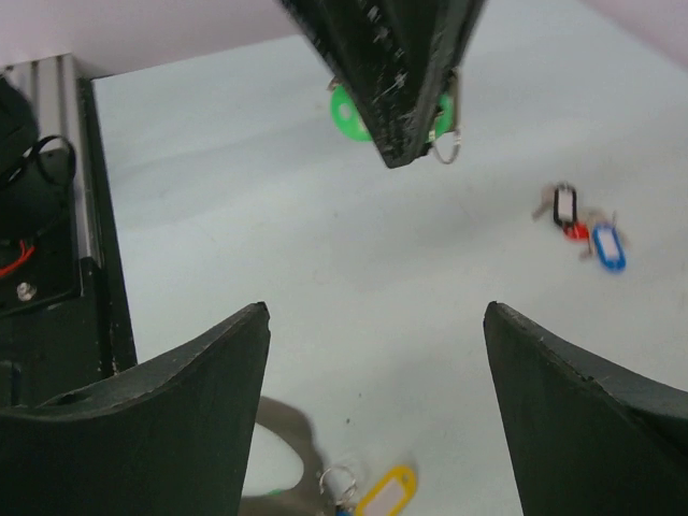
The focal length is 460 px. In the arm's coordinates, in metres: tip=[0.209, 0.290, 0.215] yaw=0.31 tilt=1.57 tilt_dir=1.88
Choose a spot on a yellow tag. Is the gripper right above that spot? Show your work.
Yellow tag: at (399, 495)
Where the gripper would land: (378, 478)
Error right in the image ≈ 0.012 m
Error up in the image ≈ -0.010 m
Image right, in the arm's axes = (cos(yaw), sin(yaw)) = (cos(0.31), sin(0.31)) = (0.952, 0.305)
Image up, in the arm's axes = (-sin(yaw), cos(yaw)) = (-0.305, 0.952)
Move = error right × image right + error up × image up = 0.012 × (0.952, 0.305) + (-0.010) × (-0.305, 0.952) = (0.014, -0.006) m
New position = tip + move = (0.209, 0.290) + (0.014, -0.006) = (0.223, 0.284) m
Length of the move = √(0.014² + (-0.006)²) = 0.015 m
Lined up (within 0.02 m)? 0.015 < 0.02, so yes
